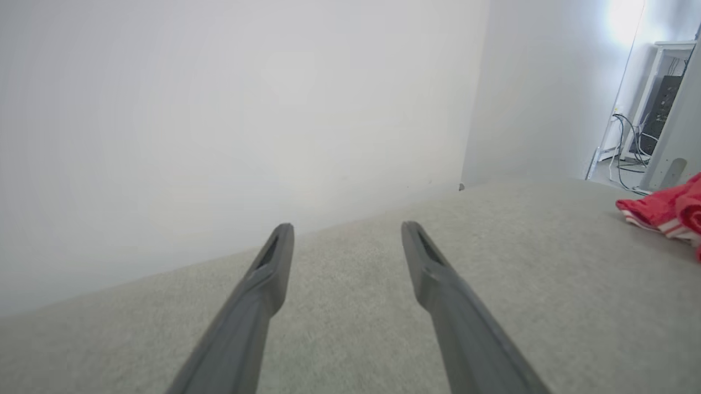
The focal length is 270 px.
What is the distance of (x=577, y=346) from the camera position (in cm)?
15.8

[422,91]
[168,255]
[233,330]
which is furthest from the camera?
[422,91]

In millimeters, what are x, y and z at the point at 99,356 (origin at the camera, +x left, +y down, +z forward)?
(164, 104, 163)

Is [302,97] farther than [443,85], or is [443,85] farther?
[443,85]

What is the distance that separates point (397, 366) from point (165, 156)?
1.178ft

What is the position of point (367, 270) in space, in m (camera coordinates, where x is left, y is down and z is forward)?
(-0.015, 0.064, 0.233)

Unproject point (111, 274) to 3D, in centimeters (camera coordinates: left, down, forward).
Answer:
(32.4, 10.6, 35.1)

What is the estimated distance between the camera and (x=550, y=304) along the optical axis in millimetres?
190

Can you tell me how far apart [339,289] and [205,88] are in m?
0.291

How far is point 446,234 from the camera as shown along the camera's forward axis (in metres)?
0.283

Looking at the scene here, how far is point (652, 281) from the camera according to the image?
209 millimetres

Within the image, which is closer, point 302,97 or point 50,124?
point 50,124

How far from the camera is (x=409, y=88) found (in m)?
0.510

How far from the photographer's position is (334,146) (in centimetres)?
47.3

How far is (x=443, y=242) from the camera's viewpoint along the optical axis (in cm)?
26.9

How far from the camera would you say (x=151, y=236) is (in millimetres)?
361

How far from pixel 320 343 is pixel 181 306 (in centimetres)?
11.8

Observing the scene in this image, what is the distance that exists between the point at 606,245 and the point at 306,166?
399mm

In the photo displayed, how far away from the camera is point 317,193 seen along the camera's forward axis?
486 mm

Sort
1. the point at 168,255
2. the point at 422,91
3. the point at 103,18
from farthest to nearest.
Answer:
the point at 422,91 > the point at 168,255 > the point at 103,18

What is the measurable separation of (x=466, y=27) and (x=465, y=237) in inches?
18.50

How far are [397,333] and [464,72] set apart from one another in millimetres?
573

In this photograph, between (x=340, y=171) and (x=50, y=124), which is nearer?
(x=50, y=124)
